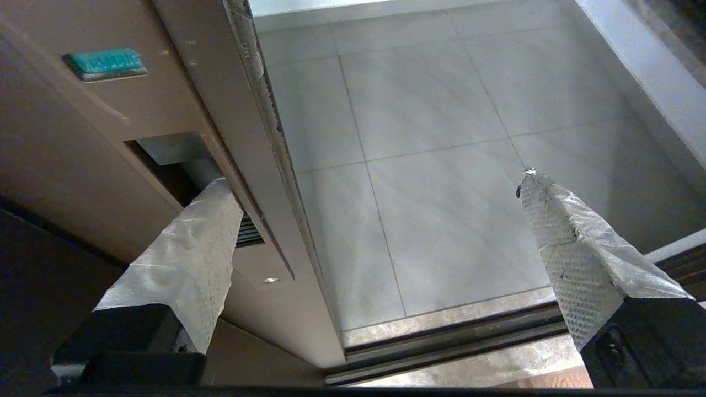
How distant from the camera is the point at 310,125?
149.2 cm

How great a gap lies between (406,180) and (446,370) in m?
0.686

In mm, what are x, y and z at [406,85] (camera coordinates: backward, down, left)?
(-1612, -522, -242)

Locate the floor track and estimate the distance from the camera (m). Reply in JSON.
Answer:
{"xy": [440, 342], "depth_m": 1.154}

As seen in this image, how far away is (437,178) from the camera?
4.663 feet

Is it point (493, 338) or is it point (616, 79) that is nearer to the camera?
point (493, 338)

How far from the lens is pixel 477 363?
3.802ft

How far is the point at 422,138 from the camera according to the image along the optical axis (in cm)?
149.9

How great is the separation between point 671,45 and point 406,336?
1491mm

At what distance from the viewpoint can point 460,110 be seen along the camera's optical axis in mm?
1559

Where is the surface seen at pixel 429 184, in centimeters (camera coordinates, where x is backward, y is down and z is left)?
(-141.0, -6.7, -30.0)

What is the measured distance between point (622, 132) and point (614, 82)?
0.274 metres

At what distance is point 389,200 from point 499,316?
55.3 centimetres

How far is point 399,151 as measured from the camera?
1473 mm

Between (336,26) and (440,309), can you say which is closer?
(440,309)

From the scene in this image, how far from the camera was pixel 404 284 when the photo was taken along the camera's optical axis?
1266 mm

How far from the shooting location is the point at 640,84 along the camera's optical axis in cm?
153.3
